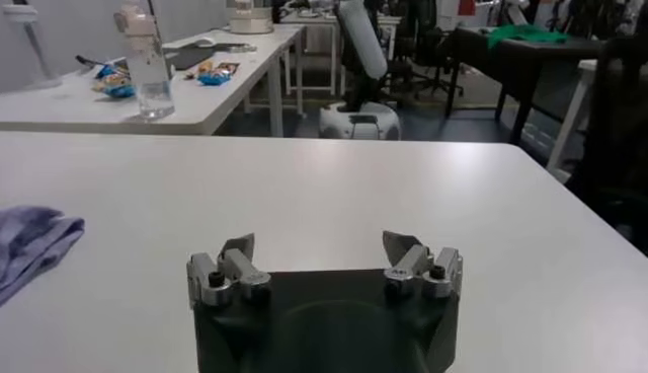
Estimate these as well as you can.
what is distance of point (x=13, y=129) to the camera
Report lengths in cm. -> 67.1
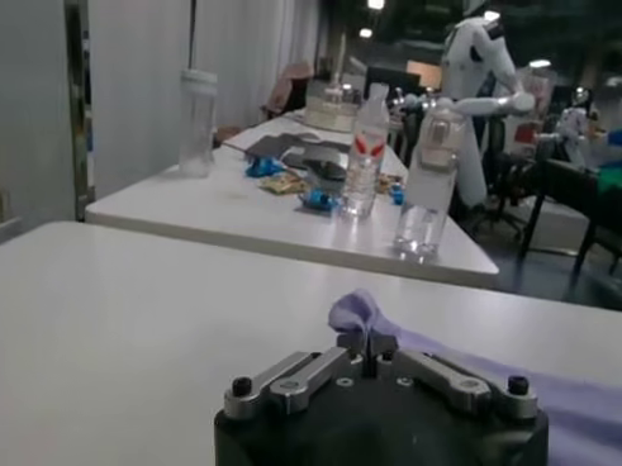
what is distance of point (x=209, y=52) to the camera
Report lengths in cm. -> 316.9
